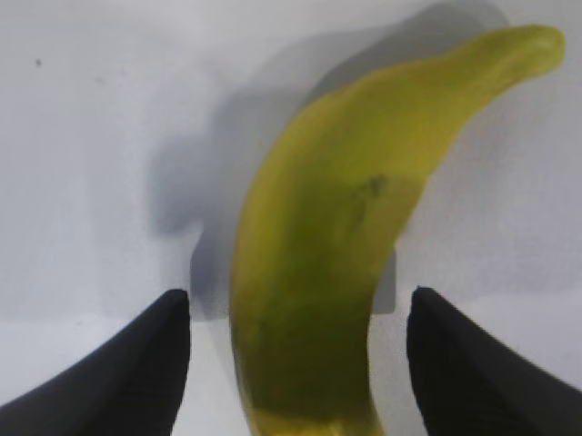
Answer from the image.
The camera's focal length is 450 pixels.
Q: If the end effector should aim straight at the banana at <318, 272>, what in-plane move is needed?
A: right by 3 millimetres; up by 28 millimetres
